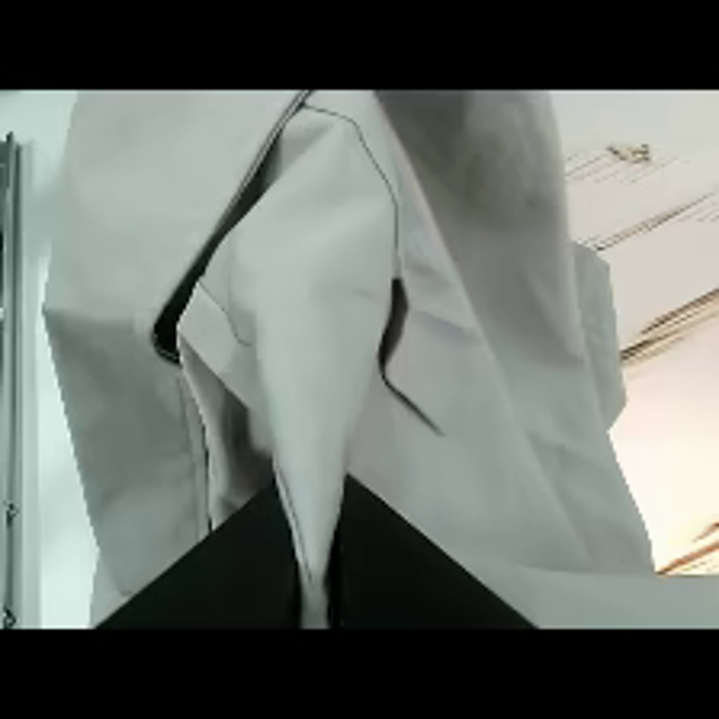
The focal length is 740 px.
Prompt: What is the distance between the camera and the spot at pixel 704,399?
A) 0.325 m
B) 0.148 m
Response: A

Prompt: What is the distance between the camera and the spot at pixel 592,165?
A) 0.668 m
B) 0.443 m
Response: B

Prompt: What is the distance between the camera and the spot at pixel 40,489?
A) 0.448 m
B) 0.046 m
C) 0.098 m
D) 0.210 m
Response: A

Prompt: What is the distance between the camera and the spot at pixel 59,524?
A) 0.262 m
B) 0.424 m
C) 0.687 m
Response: B

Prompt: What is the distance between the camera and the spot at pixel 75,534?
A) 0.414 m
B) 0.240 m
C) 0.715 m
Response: A

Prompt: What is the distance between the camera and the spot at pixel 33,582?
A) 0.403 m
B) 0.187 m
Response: A

